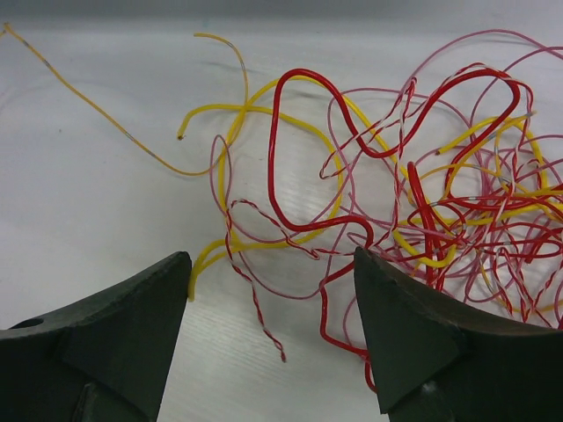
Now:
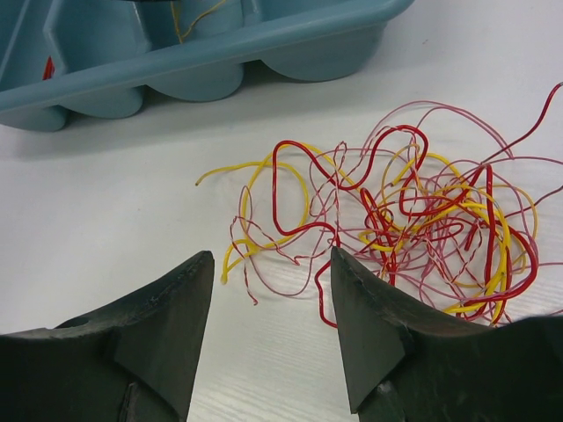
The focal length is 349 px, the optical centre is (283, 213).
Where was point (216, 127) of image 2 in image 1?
[184, 22]
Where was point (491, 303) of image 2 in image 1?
hidden
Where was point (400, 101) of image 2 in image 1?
[472, 25]
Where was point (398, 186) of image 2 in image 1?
[446, 156]
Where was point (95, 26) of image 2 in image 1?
out of view
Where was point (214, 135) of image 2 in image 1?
[180, 34]
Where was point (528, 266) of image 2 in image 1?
out of view
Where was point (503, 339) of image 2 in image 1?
on the gripper
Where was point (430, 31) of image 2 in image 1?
out of view
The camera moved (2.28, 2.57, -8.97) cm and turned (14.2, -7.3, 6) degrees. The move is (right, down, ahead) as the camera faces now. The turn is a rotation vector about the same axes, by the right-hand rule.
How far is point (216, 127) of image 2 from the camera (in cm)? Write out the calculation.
Match in image 1: (184, 22)
Lens distortion: small
Corrected for the turn = (184, 22) rotated by (-14.2, 7.3, -6) degrees = (225, 134)
Disparity in x = 225 − 216 = 9 px, too small to triangulate
Estimated depth ≈ 34.9 cm
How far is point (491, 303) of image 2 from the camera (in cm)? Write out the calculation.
Match in image 1: hidden, so can't triangulate
Estimated depth ≈ 21.7 cm
